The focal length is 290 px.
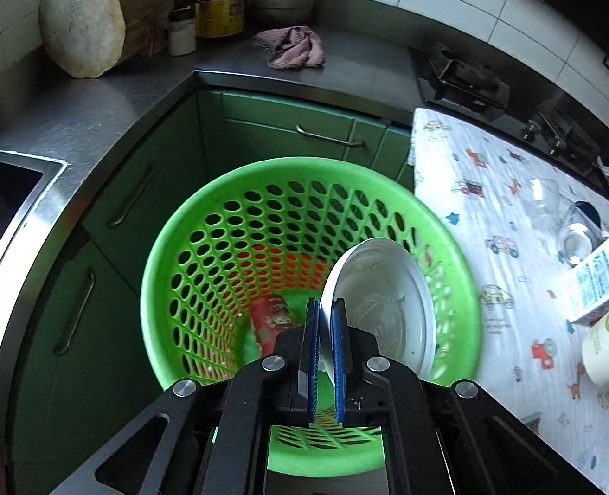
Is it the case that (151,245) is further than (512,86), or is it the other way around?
(512,86)

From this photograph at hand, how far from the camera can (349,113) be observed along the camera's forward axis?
18.51 inches

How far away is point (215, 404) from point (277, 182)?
9.08 inches

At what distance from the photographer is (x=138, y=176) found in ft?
1.280

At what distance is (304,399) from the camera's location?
0.071 meters

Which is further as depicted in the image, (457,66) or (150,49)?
(457,66)

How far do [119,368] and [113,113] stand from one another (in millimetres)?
425

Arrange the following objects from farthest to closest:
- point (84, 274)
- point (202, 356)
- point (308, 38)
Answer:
point (308, 38) → point (84, 274) → point (202, 356)

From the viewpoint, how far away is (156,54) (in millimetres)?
473

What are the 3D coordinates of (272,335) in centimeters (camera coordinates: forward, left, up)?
(34.6, 4.1, -11.0)

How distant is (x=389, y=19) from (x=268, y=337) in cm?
91.3

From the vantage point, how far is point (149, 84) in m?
0.396

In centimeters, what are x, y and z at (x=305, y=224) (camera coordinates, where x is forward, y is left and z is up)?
(32.9, -0.2, 2.7)

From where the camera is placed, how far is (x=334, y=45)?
57.1cm

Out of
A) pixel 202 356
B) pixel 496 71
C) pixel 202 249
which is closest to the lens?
pixel 202 356

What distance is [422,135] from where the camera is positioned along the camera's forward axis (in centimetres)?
37.6

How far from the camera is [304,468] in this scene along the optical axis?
132 millimetres

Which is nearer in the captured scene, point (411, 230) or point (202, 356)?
point (202, 356)

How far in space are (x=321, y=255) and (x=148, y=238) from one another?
319 millimetres

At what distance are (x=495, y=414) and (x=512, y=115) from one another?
0.779 m

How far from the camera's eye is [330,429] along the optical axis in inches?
8.15

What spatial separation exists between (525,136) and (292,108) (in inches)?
20.84

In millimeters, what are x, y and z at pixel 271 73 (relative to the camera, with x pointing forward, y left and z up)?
(441, 64, 307)
